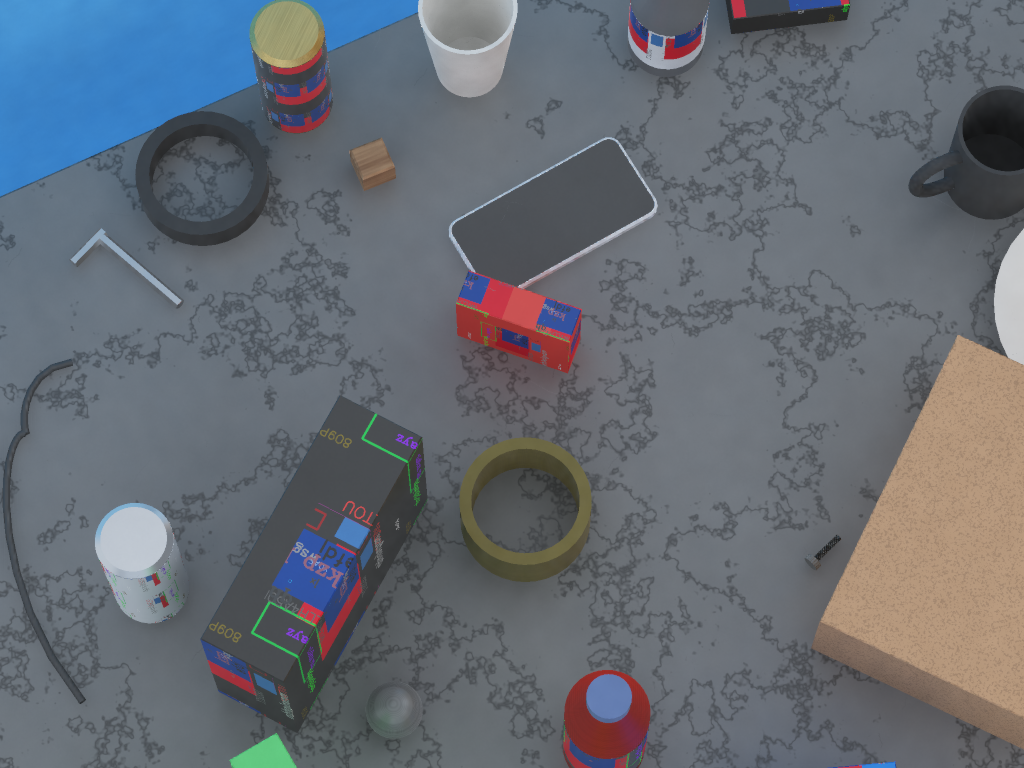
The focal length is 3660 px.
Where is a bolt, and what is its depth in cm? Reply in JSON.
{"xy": [821, 553], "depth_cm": 259.4}
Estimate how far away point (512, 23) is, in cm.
260.9
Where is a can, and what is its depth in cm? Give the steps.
Position in the image: (142, 562)
Opposite edges: (107, 577), (178, 548)
Size in the image = √((178 - 107)² + (577 - 548)²) = 77 px
Real size ≈ 5.2 cm
Distance = focal length × real size / size in the image = 3660 × 5.2 / 77 = 247.2 cm
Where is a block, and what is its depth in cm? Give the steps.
Position in the image: (372, 164)
Opposite edges: (364, 144), (380, 184)
Size in the image = √((380 - 364)² + (184 - 144)²) = 43 px
Real size ≈ 3.1 cm
Distance = focal length × real size / size in the image = 3660 × 3.1 / 43 = 263.9 cm
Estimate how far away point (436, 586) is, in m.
2.60
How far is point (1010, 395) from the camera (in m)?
2.55
